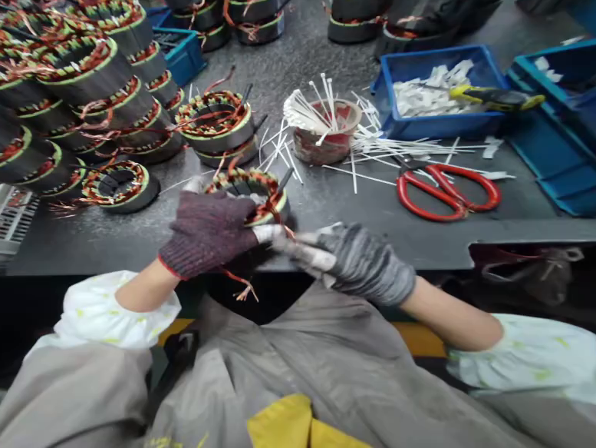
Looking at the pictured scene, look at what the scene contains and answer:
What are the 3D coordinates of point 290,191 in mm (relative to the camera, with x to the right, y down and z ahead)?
(-14, -69, 403)

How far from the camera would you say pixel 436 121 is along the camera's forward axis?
41.3cm

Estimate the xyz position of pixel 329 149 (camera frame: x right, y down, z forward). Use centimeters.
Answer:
(4.4, -14.9, 38.3)

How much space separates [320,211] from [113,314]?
0.319 metres

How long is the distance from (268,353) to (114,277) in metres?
0.238

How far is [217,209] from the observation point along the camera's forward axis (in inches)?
9.15

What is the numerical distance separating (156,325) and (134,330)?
2.6 cm

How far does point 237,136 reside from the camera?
351 millimetres

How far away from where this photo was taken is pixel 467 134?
0.449m

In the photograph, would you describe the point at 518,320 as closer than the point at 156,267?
No

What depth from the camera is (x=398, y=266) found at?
0.314 metres

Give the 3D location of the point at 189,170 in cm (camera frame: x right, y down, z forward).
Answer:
(-19.9, -13.1, 41.3)

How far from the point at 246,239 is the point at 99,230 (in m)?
0.306

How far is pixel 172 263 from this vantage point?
8.72 inches

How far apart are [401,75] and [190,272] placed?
586 mm

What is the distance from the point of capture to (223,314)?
0.484 metres

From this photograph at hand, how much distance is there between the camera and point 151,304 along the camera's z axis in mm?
235

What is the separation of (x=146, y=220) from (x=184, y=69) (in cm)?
48.2

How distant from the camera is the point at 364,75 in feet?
1.698
